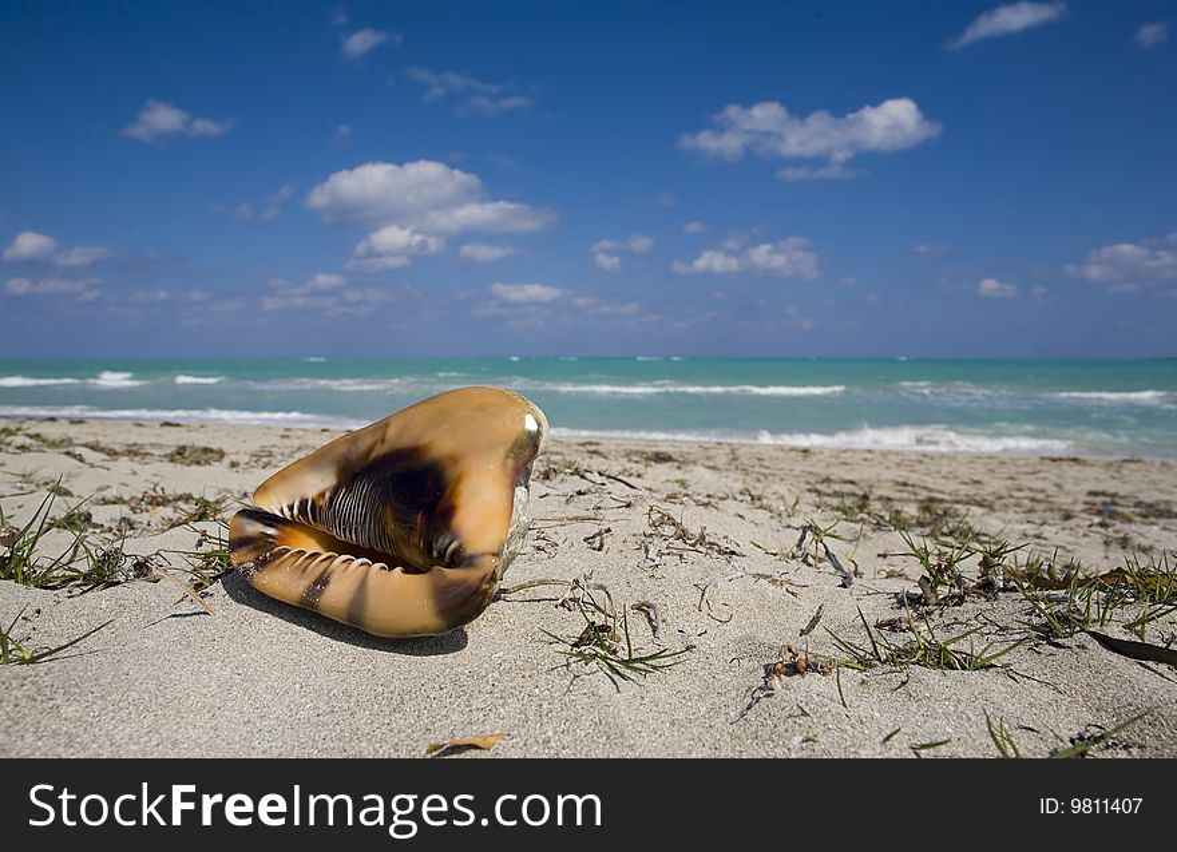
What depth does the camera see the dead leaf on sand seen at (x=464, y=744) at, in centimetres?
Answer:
approx. 36.8 cm
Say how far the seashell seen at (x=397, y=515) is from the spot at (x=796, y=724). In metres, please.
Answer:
approx. 0.238 m
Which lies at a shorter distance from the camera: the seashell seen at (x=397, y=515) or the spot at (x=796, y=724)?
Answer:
the spot at (x=796, y=724)
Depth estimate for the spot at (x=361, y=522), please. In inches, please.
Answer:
approx. 19.0 in
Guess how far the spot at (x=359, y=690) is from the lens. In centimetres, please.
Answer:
approx. 40.9 cm
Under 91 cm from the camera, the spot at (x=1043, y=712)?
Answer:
yep
